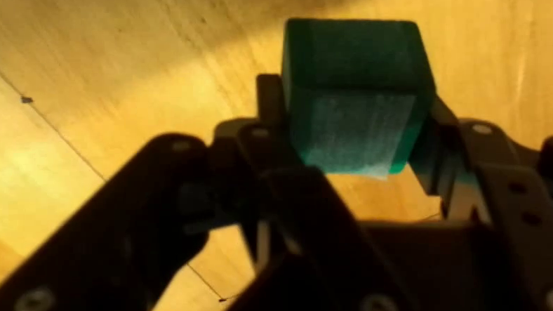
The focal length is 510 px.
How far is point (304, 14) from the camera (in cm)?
25.3
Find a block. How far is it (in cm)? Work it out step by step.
Location: (358, 59)
Endpoints: (357, 174), (360, 19)
Apparent size = sqrt((360 - 357)^2 + (174 - 19)^2) = 155 px
True size: about 4.5 cm
Depth = focal length * true size / apparent size = 510 * 4.5 / 155 = 14.8 cm
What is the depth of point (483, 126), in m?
0.128
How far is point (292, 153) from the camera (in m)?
0.116
